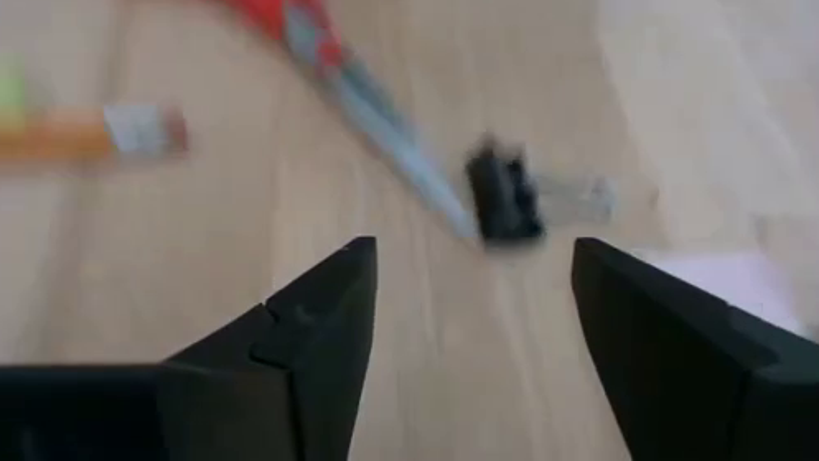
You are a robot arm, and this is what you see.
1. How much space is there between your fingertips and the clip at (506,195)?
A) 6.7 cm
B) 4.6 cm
A) 6.7 cm
